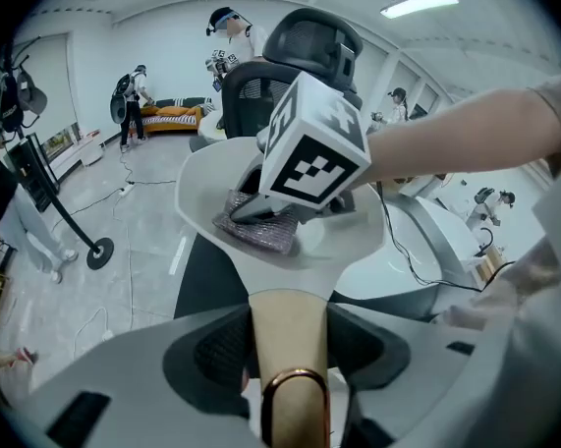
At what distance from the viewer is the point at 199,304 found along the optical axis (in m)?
0.165

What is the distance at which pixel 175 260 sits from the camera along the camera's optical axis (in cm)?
95.7

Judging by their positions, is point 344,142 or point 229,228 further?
point 229,228

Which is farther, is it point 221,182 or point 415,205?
point 415,205

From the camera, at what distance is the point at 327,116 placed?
80mm

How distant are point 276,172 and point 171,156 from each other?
253.1cm

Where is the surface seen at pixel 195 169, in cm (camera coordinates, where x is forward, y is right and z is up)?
(20.7, -13.2, 8.5)

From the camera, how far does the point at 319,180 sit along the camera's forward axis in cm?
10.7

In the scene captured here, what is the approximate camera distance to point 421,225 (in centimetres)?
41.4

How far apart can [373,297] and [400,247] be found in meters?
0.212

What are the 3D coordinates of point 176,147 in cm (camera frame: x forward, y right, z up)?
(200.3, -168.1, 124.0)

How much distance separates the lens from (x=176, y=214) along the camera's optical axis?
47.91 inches

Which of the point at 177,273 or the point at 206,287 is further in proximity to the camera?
the point at 177,273

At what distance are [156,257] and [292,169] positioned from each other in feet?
4.212

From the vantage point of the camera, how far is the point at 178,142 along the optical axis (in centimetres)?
213.4

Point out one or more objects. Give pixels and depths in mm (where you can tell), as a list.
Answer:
- scrubber [260,231]: 214 mm
- pan bowl [341,245]

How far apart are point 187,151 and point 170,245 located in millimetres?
1666

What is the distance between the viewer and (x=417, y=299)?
210 mm
